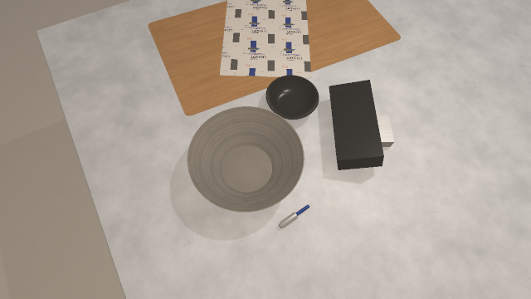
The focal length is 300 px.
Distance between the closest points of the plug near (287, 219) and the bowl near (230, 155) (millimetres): 49
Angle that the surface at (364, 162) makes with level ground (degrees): 89
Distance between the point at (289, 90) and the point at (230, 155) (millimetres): 202
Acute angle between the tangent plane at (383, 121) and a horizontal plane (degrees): 0
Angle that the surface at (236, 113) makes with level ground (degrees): 52
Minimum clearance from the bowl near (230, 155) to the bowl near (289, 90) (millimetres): 36
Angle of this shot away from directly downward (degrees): 27
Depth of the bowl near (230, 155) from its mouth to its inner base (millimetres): 59
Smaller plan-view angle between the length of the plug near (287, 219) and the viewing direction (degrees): 52
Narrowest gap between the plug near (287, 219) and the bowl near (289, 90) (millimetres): 171
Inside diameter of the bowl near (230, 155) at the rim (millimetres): 200
